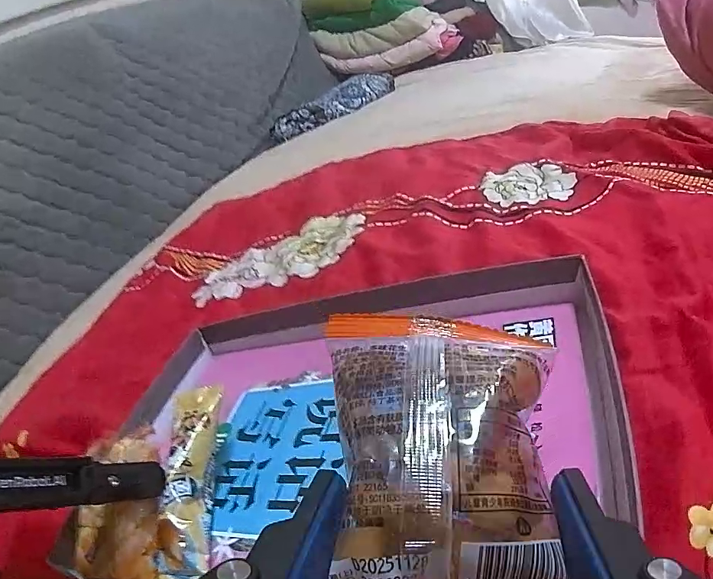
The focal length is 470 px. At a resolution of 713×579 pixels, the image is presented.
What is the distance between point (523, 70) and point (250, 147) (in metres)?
0.742

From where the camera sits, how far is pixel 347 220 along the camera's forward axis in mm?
500

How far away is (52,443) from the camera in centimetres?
35.3

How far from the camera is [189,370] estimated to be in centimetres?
35.8

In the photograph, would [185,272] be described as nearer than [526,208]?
No

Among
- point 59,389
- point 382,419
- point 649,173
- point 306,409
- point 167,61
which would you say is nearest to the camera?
point 382,419

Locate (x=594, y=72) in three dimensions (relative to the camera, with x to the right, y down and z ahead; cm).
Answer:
(49.4, -50.7, 86.8)

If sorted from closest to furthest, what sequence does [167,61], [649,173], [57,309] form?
1. [649,173]
2. [57,309]
3. [167,61]

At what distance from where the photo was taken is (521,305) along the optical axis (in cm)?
28.0

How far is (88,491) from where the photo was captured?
0.156m

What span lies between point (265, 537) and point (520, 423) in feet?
0.247

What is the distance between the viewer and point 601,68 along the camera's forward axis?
89.7cm

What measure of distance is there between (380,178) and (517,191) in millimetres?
206

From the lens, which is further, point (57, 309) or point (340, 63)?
point (340, 63)

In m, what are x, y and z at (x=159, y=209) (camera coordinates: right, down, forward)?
(-0.430, -0.180, 0.946)

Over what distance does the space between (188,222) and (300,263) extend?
46.8cm

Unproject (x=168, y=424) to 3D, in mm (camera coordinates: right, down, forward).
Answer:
(-142, 92, 317)

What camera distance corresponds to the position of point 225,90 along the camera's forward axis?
1.200 meters

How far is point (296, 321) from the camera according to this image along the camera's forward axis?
34.3 centimetres

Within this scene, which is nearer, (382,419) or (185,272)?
(382,419)

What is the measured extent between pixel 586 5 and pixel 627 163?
2.469 meters

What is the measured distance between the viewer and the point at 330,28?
1707 millimetres

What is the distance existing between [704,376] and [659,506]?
74 mm
